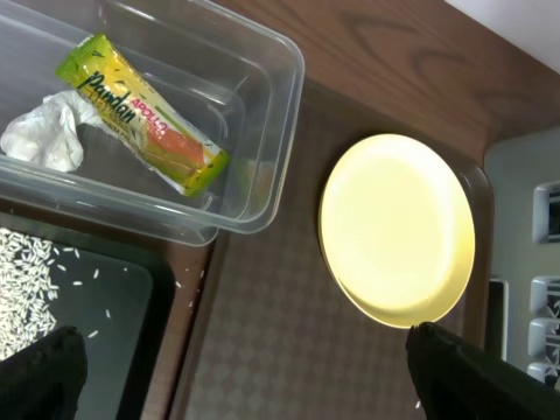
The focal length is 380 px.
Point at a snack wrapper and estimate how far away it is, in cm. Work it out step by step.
Location: (167, 144)
Endpoints: (74, 52), (209, 182)
Size in pixels = √((209 - 74)² + (182 - 52)²) = 187 px
True size ≈ 13.3 cm
Depth = focal length × true size / size in pixels = 380 × 13.3 / 187 = 27.0 cm
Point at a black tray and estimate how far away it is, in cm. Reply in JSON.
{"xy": [131, 291], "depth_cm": 28.7}
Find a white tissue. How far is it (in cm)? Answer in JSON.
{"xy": [40, 141], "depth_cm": 24.6}
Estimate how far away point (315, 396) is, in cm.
32.8
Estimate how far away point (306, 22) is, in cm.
38.8
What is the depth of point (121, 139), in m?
0.28
